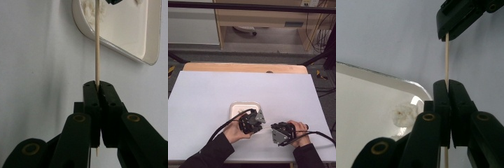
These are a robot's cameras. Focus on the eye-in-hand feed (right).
Determine whether pixel (x=387, y=21) or pixel (x=426, y=153) is closer to the camera.
=> Pixel (x=426, y=153).
Can you tell me which is farther away, pixel (x=360, y=53) or pixel (x=489, y=106)?
=> Pixel (x=360, y=53).
What is the depth value of pixel (x=484, y=101)?
=> About 5.8 in.
Range to pixel (x=483, y=59)?
=> About 6.3 in.
So how far away from us is pixel (x=410, y=110) in this picture?
=> About 5.8 in.
